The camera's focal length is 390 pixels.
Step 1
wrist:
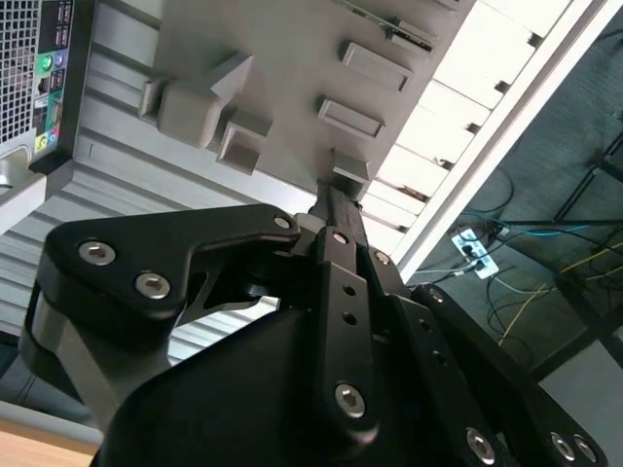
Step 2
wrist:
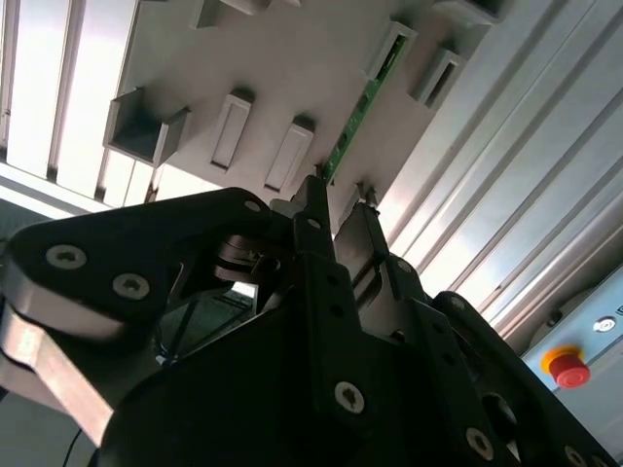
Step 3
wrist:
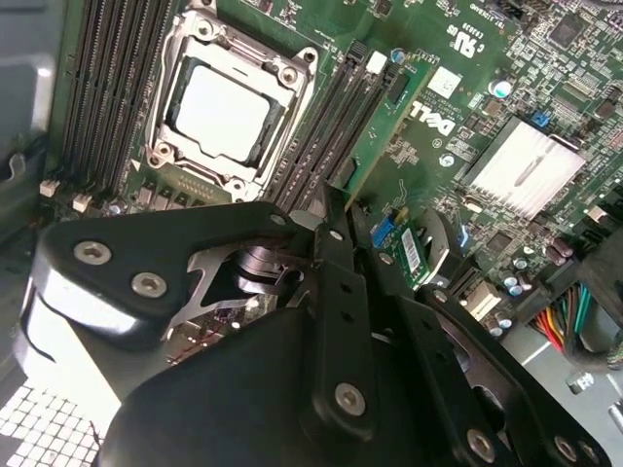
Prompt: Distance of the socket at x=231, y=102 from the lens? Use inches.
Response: 8.0 in

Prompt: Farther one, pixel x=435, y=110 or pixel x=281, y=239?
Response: Pixel x=435, y=110

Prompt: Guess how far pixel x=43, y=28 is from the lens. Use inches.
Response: 7.3 in

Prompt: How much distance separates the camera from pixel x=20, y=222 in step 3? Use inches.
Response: 9.5 in

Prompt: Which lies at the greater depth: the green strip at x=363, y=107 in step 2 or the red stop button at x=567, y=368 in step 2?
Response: The red stop button

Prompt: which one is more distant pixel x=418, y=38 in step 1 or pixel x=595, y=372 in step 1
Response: Pixel x=595, y=372 in step 1

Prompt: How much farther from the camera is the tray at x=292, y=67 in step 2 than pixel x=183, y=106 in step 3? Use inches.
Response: 2.1 in

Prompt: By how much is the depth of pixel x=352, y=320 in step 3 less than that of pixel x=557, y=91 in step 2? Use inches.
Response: 7.1 in

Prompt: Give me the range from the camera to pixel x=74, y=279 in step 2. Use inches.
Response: 2.7 in

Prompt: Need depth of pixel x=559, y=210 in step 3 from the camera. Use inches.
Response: 8.9 in

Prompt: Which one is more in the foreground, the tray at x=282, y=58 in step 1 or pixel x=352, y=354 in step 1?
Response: Pixel x=352, y=354 in step 1

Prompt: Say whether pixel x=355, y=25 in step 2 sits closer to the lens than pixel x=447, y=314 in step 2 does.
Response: No

